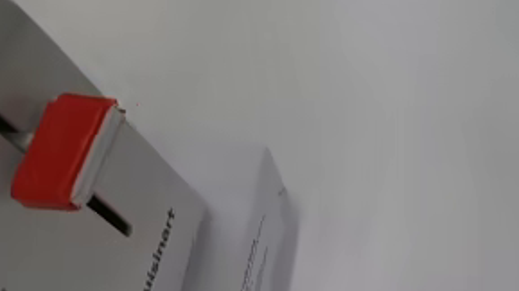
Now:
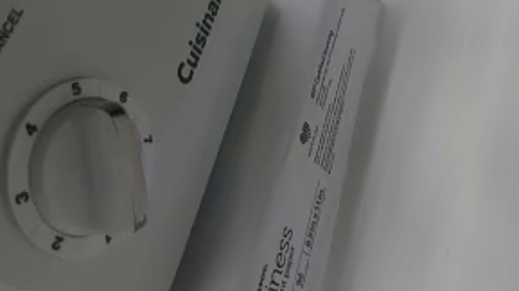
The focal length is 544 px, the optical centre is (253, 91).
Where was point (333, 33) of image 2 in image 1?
[255, 241]
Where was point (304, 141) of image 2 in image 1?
out of view
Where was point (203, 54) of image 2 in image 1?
[155, 280]
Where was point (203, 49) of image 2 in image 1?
[156, 275]
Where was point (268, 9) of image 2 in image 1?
[201, 212]
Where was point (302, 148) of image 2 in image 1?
out of view
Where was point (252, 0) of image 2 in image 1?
[192, 214]
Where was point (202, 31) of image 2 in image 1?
[156, 259]
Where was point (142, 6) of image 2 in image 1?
[117, 257]
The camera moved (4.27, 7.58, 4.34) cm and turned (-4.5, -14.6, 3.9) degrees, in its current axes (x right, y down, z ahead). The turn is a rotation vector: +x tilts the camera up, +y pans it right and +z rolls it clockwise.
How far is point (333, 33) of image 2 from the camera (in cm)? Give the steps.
Same point in image 1: (255, 241)
Lens distortion: small
Without the rotation = (255, 241) rotated by (4.5, 14.6, -3.9) degrees = (405, 195)
Parallax in y = 195 − 33 = 162 px
Pixels from centre = 195 − 91 = 104 px
Depth = (focal length × move down − pixels from centre × move ahead) ÷ parallax = (544 × 7.58 − 104 × 4.34) ÷ 162 = (4123.52 − 451.36) ÷ 162 = 3672.16 ÷ 162 = 22.7 cm
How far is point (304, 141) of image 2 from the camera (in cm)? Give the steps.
Same point in image 1: out of view, so can't triangulate
Estimated depth ≈ 21.1 cm
